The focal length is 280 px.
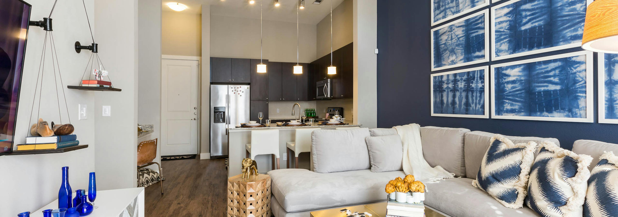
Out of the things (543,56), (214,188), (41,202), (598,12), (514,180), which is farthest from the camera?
(214,188)

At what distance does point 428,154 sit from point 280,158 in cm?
199

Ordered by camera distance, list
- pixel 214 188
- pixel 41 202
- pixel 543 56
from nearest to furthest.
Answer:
pixel 41 202 → pixel 543 56 → pixel 214 188

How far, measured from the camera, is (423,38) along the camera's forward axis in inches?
146

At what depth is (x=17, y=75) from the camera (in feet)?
4.22

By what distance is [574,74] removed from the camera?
2174 mm

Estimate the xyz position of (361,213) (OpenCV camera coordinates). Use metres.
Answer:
(0.32, 0.64, 1.71)

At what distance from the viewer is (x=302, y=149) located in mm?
3615

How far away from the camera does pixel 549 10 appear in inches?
91.5

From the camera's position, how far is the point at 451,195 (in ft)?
6.72

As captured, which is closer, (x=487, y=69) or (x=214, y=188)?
(x=487, y=69)

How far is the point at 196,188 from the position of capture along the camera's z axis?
3.67 meters

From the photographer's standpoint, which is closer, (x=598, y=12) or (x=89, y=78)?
(x=598, y=12)

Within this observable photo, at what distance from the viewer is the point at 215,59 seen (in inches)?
229

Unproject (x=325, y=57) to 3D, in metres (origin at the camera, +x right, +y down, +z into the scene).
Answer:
(0.33, -1.03, 5.71)

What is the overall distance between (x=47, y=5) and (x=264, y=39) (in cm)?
513

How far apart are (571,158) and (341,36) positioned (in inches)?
174

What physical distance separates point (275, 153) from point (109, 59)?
6.47 ft

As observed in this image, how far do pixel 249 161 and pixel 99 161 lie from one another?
141 centimetres

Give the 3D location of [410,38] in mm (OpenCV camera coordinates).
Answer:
(1395, -954, 3895)

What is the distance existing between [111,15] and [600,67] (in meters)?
3.94

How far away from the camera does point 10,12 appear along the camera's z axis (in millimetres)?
1224

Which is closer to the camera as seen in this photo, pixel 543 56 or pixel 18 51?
pixel 18 51
